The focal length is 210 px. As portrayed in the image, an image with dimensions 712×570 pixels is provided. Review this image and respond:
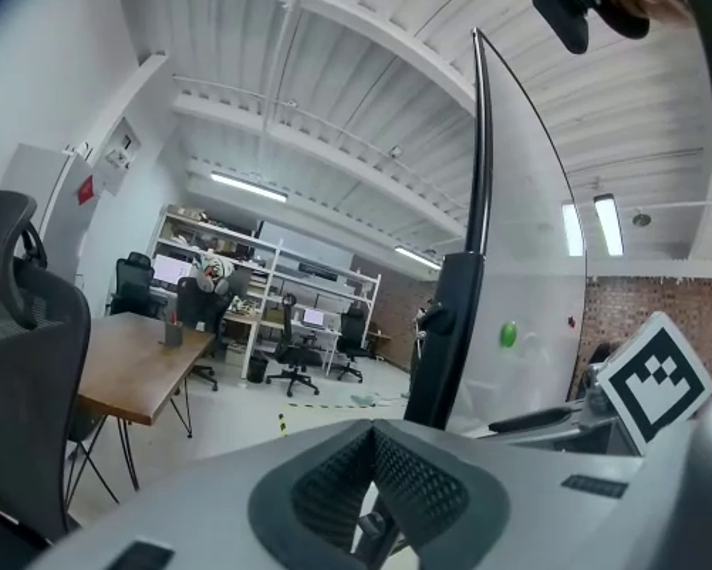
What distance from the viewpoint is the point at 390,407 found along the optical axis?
2.755m

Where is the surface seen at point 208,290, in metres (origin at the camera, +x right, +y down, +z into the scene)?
(-1.256, 0.024, 1.645)

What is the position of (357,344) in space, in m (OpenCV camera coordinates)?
(0.022, 1.179, 4.117)

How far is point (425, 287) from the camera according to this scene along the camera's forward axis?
197.77 inches

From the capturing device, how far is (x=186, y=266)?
2.799 m

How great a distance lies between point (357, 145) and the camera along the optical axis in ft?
7.789

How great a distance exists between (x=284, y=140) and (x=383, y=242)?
298.4cm

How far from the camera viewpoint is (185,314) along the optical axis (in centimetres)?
164.5

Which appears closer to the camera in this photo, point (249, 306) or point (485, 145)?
point (485, 145)

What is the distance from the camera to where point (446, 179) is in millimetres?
2510

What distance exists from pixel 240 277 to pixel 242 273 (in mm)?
70

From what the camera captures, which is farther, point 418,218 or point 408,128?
point 418,218

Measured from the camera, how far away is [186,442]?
1044 mm

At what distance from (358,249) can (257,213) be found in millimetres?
2213

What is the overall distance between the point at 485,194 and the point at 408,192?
3060 millimetres

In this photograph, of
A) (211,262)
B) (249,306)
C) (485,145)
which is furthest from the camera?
(249,306)

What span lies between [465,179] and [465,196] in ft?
1.227

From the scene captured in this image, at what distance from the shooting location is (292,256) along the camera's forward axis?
4.032 metres

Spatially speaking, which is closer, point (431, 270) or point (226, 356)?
point (226, 356)

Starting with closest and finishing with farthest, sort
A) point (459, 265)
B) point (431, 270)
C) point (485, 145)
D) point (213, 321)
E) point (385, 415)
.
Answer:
point (459, 265)
point (485, 145)
point (213, 321)
point (385, 415)
point (431, 270)

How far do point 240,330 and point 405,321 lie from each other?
3.671m

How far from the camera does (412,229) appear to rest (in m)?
4.231

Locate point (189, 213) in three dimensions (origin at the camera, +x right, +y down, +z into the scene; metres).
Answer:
(-2.684, -1.205, 2.990)
